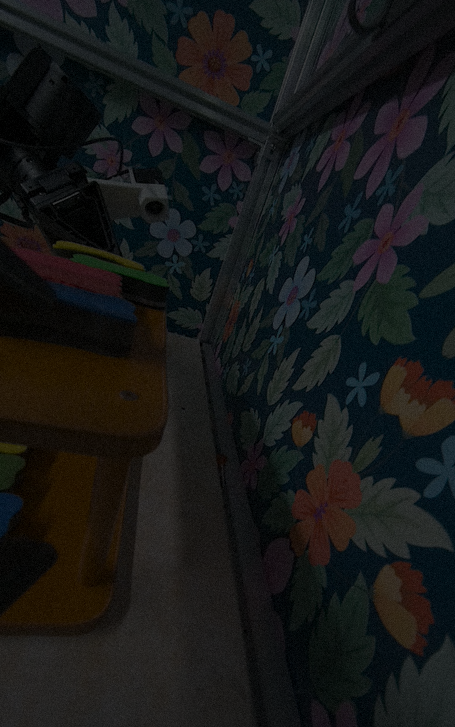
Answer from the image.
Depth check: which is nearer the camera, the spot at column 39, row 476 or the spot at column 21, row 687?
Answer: the spot at column 21, row 687
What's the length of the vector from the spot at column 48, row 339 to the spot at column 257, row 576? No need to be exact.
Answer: 0.24 m
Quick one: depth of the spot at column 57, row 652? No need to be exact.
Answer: 0.15 m
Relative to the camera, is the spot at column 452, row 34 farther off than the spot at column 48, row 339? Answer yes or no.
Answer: yes
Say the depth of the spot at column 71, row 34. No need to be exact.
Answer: 0.60 m
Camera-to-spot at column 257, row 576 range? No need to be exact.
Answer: 0.25 m
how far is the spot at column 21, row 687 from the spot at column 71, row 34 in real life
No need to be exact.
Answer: 0.83 m
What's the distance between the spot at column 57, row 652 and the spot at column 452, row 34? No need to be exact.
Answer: 0.49 m
